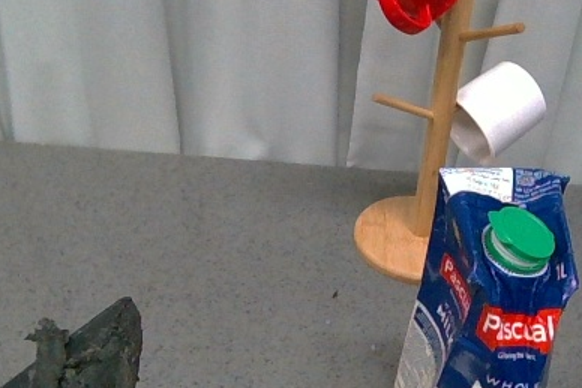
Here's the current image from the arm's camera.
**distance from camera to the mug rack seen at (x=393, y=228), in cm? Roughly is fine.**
59 centimeters

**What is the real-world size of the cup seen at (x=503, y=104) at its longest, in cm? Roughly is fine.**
9 centimeters

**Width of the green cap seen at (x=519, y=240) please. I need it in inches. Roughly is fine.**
1 inch

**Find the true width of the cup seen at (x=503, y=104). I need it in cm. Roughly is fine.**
6 centimeters

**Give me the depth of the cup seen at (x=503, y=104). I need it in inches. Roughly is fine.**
20 inches

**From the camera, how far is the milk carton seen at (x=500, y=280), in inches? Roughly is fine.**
11 inches

